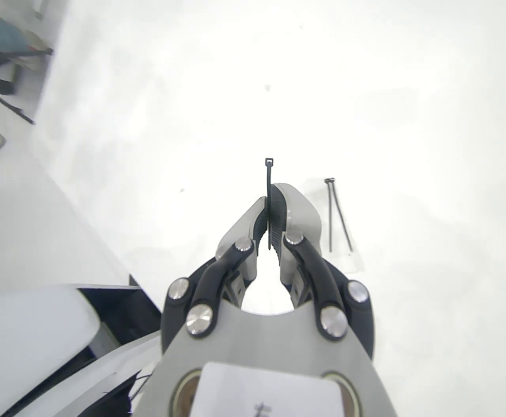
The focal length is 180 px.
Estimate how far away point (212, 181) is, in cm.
27.1
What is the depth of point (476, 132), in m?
0.172
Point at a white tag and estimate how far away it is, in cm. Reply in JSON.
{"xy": [229, 390], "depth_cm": 4.3}
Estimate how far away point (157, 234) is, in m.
0.312
